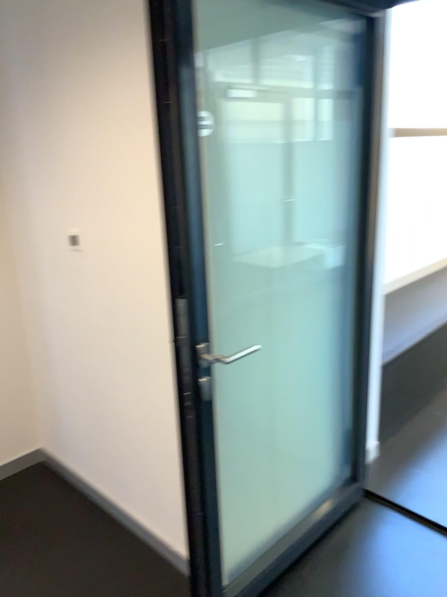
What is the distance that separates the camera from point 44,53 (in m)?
1.83

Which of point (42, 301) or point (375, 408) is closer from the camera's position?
point (42, 301)

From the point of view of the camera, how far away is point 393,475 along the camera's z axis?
7.72 feet

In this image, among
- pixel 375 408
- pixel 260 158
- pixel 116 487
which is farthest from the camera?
pixel 375 408

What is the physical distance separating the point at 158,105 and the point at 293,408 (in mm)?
1271

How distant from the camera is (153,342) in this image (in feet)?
5.78

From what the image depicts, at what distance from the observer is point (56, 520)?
2279 mm

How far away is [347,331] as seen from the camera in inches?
84.2

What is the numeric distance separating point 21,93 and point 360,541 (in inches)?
90.2

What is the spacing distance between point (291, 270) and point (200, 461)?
0.74 m

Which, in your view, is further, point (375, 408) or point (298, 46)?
point (375, 408)

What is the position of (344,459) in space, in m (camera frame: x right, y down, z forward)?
(0.56, 0.77, 2.29)

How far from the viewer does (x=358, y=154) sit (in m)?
1.93

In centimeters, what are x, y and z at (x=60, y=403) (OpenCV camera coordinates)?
(-81, 55, 247)

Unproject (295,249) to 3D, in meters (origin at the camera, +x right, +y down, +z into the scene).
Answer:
(0.26, -0.15, 1.80)

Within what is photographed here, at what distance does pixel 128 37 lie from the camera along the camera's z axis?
1.49 metres

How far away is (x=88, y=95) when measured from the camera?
1693 mm

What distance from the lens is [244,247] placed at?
1.59 m

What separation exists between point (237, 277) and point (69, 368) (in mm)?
1113

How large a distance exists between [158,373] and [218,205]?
0.67 m

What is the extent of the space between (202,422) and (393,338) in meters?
1.68

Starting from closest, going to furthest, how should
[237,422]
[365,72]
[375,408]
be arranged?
[237,422], [365,72], [375,408]

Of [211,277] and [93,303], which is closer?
[211,277]
